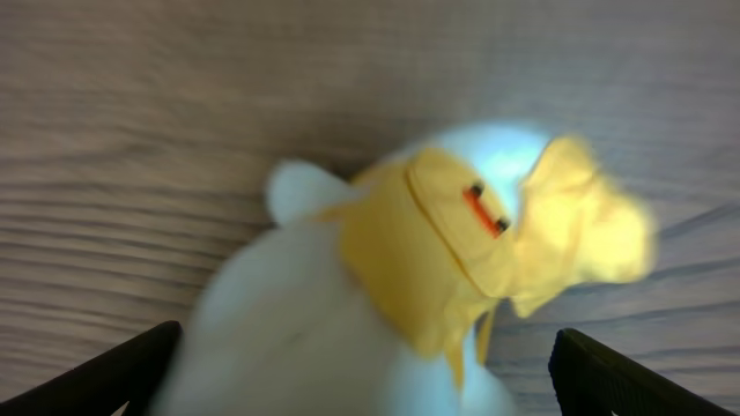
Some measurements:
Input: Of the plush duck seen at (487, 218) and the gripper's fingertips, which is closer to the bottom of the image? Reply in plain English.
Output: The gripper's fingertips are closer to the bottom edge than the plush duck seen at (487, 218).
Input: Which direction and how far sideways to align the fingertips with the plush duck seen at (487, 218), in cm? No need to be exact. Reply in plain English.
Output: To line the gripper up with the plush duck seen at (487, 218), it needs to move 3 cm to the right.
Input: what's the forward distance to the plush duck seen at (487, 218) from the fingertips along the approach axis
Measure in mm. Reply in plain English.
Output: Counting only the direction the gripper points, the plush duck seen at (487, 218) is ahead of the jaw tips by 8 mm.
